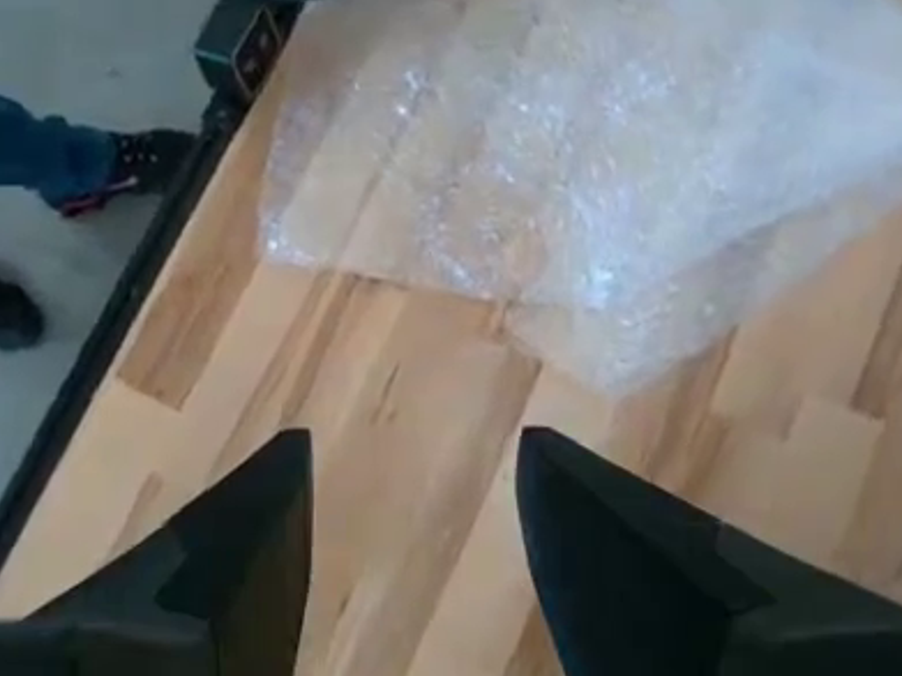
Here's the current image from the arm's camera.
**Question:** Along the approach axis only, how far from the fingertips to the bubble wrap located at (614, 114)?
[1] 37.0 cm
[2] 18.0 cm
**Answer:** 1

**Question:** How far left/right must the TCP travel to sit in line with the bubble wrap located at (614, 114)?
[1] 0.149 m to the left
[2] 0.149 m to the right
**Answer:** 2

